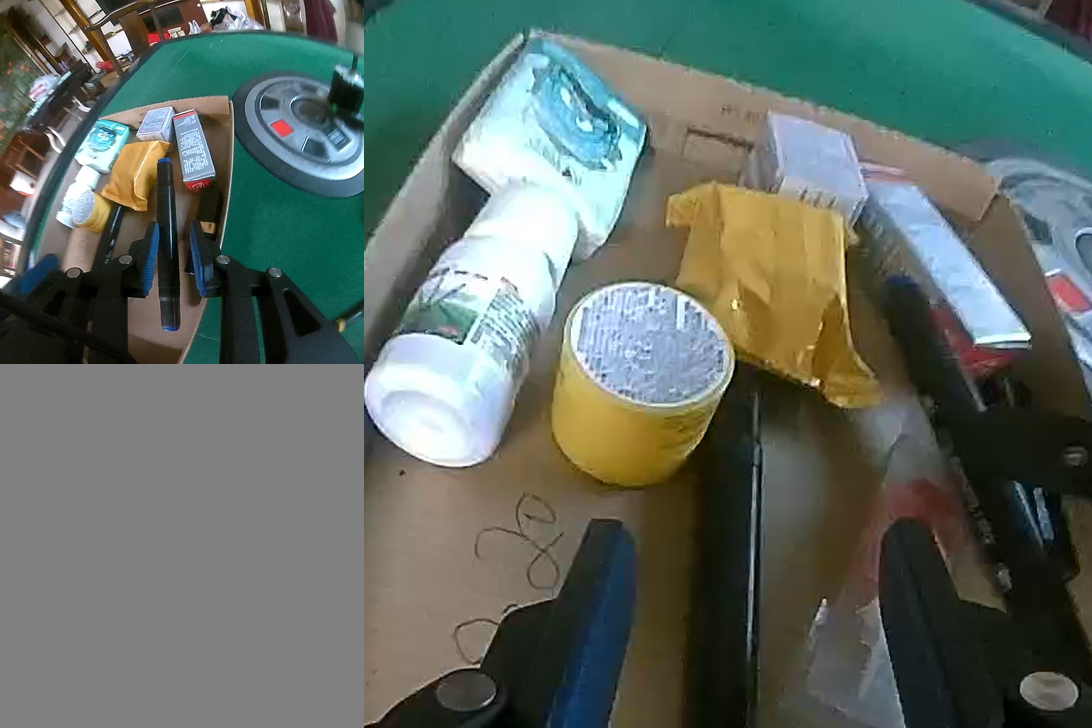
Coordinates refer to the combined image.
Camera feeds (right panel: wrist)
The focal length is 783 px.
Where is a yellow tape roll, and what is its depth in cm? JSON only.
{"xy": [638, 383], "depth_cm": 16.3}
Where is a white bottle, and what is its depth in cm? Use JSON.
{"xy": [479, 326], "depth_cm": 16.0}
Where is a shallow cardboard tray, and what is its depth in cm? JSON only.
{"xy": [390, 505], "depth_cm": 15.8}
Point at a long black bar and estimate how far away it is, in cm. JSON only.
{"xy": [728, 658], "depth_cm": 15.1}
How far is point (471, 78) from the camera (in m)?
0.283
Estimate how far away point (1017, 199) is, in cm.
36.6
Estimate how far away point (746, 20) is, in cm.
40.4
